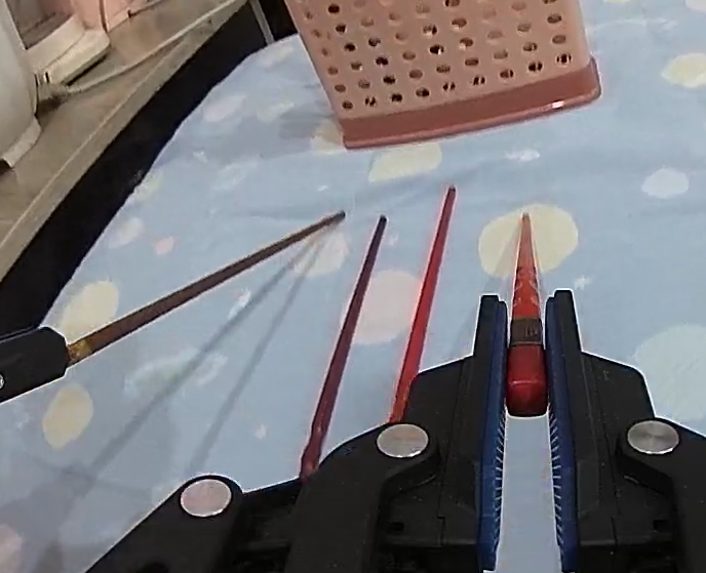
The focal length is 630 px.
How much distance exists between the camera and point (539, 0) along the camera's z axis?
33.4 cm

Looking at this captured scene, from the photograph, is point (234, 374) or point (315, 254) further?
point (315, 254)

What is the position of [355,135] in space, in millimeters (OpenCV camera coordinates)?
(1, -106, 443)

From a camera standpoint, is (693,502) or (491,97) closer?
(693,502)

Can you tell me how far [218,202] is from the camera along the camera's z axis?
1.541 ft

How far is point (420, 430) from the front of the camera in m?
0.081

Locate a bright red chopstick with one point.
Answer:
(522, 281)

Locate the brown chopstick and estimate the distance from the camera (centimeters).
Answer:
[203,285], 40.5 centimeters

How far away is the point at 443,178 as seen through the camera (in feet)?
1.223

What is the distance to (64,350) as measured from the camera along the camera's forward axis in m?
0.219

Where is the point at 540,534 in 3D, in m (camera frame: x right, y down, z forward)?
(0.062, 0.093, 0.214)

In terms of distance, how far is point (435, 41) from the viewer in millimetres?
367

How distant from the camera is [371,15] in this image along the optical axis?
1.199 feet

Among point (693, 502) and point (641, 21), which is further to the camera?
point (641, 21)

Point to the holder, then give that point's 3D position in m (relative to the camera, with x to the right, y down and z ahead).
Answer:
[433, 25], at (0.045, -0.158, 0.361)

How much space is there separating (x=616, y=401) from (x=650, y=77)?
353 mm

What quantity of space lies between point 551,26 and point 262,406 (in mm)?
273

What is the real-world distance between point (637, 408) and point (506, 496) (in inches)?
6.35

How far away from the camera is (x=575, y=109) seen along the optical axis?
1.214ft

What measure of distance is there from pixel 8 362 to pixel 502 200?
0.262 m
